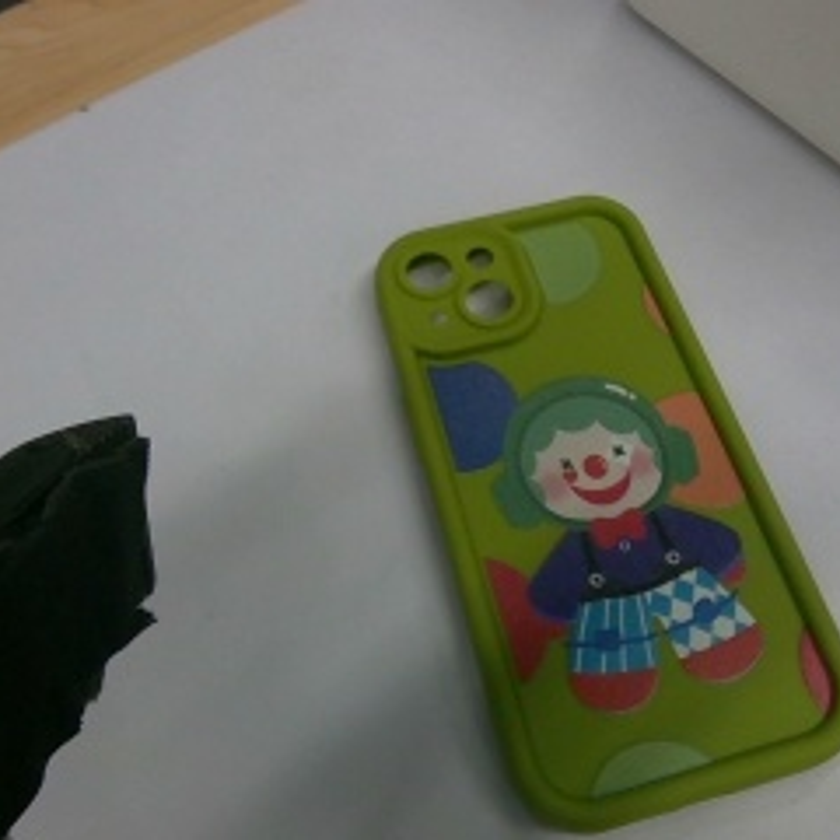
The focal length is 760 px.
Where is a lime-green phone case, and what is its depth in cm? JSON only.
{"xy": [670, 680], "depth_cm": 15.9}
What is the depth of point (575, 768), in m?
0.152
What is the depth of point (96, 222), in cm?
22.9
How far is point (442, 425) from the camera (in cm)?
18.6
